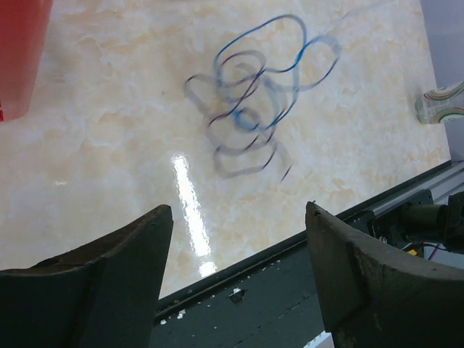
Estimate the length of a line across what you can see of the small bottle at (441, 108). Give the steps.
Actual span ≈ 6.2 cm
Opposite edges: (437, 89), (445, 121)
Span in the image = √((445 − 437)² + (121 − 89)²) = 33 px
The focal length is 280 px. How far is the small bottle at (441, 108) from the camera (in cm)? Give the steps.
Distance = focal length × actual span / span in the image = 280 × 6.2 / 33 = 52.6 cm
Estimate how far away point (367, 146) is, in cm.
46.1
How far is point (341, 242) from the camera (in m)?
0.10
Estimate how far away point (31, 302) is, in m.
0.05
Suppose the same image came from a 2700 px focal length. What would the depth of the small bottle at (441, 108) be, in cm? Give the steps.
Distance = focal length × actual span / span in the image = 2700 × 6.2 / 33 = 507.3 cm
